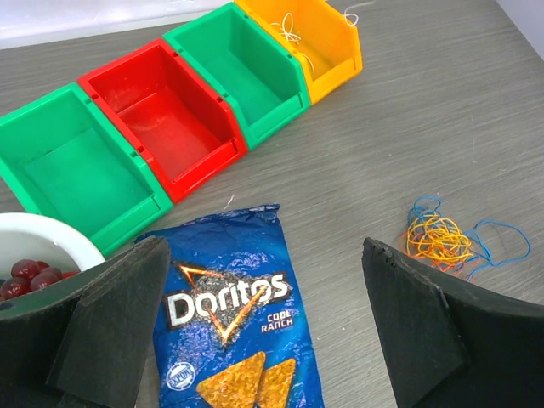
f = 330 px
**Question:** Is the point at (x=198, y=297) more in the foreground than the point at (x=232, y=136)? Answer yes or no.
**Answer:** Yes

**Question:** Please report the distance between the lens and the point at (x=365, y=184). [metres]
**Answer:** Its depth is about 0.481 m.

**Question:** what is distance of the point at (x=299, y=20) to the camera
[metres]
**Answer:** That's 0.539 m.

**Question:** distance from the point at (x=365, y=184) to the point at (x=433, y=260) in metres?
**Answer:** Best guess: 0.136 m.

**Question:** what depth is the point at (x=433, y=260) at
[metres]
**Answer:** Maybe 0.434 m.

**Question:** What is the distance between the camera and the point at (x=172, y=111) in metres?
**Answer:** I'd say 0.477 m.

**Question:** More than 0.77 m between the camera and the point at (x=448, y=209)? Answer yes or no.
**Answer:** No

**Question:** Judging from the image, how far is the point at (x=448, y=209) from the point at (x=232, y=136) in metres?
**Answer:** About 0.328 m, straight-line.

